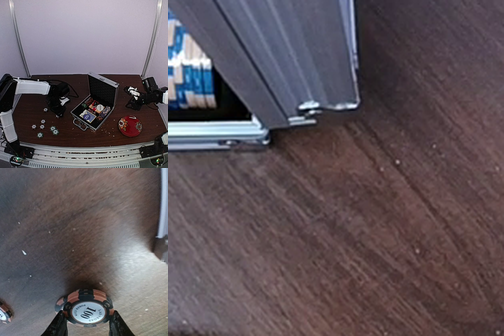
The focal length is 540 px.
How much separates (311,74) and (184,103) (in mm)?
67

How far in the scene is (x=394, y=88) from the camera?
0.729ft

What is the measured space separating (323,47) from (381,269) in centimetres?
11.1

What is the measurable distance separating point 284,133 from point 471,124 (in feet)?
0.25

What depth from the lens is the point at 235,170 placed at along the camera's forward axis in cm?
21.1

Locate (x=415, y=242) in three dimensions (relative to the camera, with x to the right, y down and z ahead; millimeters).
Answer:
(31, 29, 211)

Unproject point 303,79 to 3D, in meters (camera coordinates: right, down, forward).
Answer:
(-0.008, -0.023, 0.139)

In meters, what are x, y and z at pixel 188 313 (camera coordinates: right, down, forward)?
(-0.056, 0.057, 0.200)

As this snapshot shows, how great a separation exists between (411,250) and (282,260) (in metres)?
0.05

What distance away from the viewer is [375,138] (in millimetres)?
217

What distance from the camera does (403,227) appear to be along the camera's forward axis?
0.21 m

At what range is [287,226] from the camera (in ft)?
0.69

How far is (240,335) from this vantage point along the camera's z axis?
19.9 centimetres

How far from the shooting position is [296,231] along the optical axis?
0.21 metres

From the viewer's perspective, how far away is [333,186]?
0.698 feet

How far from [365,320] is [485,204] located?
2.62 inches

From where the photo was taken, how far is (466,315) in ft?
0.68
